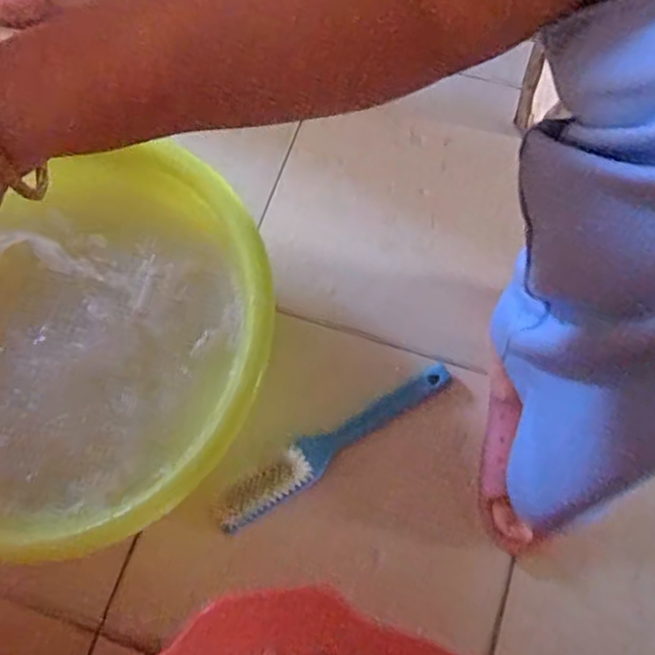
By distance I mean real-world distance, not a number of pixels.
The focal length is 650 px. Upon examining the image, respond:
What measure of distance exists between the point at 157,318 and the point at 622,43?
0.426 metres

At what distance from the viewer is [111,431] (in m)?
0.514

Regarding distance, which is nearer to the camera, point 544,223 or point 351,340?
point 544,223

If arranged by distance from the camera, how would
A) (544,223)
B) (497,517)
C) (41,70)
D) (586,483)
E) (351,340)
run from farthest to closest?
(351,340) > (497,517) > (586,483) > (544,223) > (41,70)

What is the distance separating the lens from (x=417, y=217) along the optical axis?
617 millimetres

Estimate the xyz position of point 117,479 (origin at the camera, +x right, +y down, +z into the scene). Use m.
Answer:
(-0.162, 0.117, 0.501)

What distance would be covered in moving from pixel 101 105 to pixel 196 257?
0.290 metres

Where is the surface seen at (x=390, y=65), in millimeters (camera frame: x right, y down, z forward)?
(25, -104, 257)

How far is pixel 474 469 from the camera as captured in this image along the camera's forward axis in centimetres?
53.9

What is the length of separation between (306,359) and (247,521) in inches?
5.72

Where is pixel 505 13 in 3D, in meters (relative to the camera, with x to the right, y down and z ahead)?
(0.062, -0.109, 0.225)

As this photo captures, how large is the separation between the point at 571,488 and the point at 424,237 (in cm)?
31.3

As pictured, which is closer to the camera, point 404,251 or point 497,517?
point 497,517

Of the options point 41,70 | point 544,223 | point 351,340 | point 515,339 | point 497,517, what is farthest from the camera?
point 351,340

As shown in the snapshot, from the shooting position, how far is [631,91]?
19.1 centimetres

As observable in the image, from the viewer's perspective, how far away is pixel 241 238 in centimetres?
51.3

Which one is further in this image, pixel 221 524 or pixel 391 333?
pixel 391 333

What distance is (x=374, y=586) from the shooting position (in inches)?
20.20

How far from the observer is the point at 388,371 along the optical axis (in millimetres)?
563

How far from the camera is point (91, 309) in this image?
540mm

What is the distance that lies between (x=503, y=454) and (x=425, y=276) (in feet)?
0.583

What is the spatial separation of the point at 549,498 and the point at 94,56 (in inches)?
12.77

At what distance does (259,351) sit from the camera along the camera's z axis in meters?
0.475
